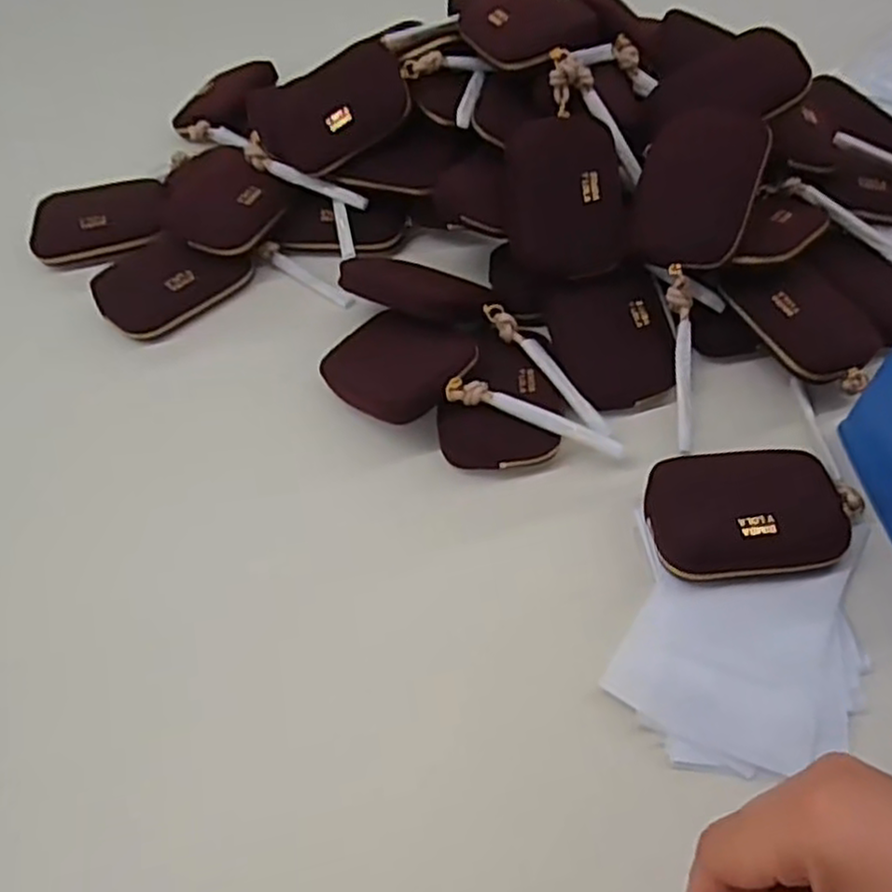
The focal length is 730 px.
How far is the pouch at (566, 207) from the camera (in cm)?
53.0
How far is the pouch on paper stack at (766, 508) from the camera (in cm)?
44.6
